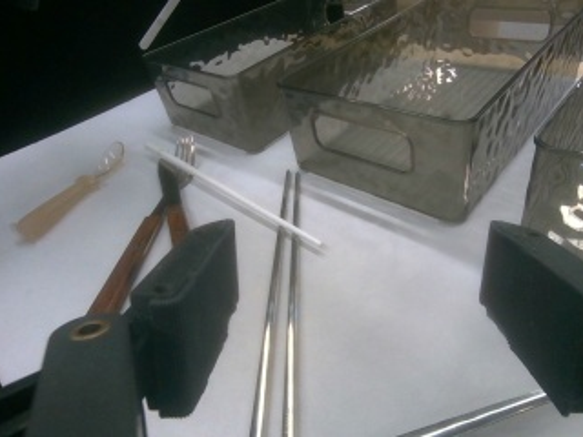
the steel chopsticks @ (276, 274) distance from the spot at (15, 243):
236 millimeters
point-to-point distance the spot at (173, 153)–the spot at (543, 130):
330 millimeters
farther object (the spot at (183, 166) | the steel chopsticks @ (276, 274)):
the spot at (183, 166)
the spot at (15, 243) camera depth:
344 millimeters
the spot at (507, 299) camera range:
87 millimeters
